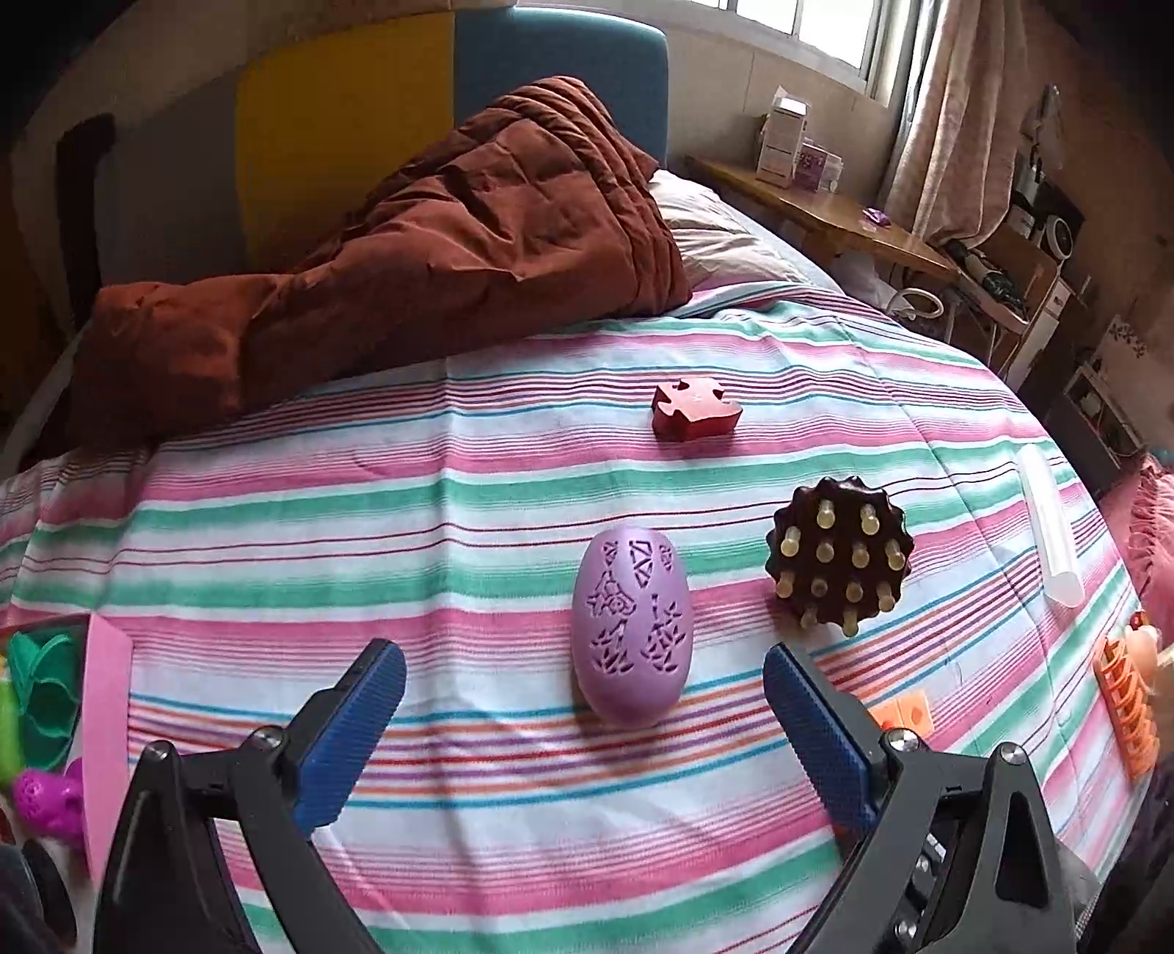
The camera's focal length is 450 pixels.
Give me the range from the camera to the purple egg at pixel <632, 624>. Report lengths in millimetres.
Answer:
Roughly 141 mm
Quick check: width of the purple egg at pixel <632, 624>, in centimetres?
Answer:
Roughly 4.2 cm
